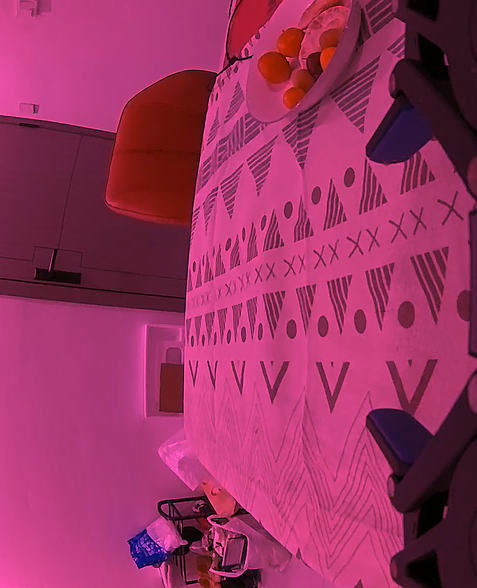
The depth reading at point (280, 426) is 35.9 centimetres.
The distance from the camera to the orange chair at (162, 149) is 94.0 centimetres.
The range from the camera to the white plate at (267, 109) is 39.1 centimetres.
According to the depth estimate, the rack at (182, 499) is 175.0 centimetres from the camera.
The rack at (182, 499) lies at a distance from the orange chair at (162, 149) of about 167.7 centimetres.
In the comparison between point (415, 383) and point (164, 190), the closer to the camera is point (415, 383).
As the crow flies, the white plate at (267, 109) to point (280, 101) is 2.0 centimetres.
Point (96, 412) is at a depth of 166.0 centimetres.
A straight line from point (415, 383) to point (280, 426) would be 17.3 centimetres long.
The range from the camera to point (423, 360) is 21.9 centimetres.
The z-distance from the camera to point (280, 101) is 39.2 centimetres.
